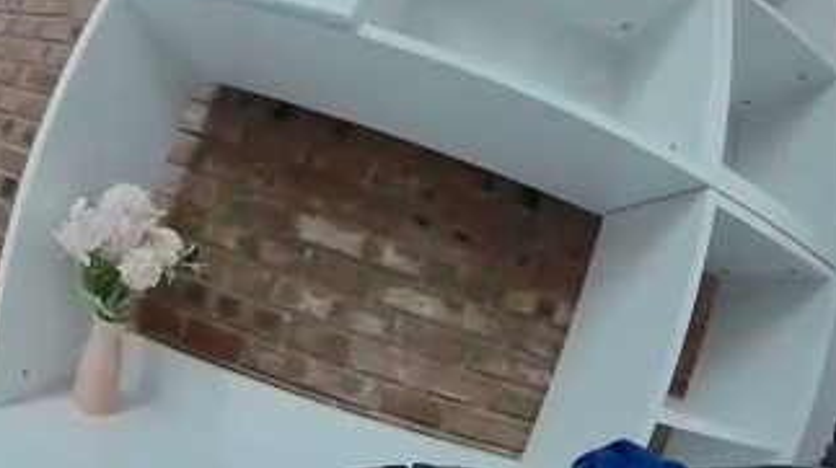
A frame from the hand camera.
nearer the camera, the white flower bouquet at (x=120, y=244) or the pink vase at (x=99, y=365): the white flower bouquet
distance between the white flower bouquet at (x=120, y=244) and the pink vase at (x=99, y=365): 18.1 centimeters
